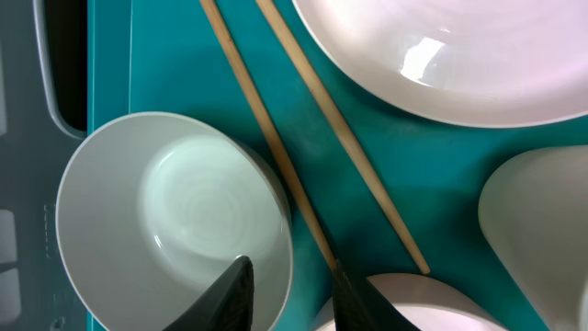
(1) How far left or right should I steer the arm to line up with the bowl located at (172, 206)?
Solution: 2.9 inches to the left
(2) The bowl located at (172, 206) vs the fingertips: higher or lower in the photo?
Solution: Higher
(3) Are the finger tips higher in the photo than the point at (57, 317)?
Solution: Yes
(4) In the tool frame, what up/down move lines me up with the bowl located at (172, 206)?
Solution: 1.1 inches down
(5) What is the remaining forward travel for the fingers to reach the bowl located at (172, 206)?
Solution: 3.2 inches
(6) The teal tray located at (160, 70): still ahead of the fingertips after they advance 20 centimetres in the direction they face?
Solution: No
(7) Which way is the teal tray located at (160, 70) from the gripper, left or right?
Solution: Left
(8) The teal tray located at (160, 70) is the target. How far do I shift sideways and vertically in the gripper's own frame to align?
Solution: 3.0 inches to the left; 1.9 inches up
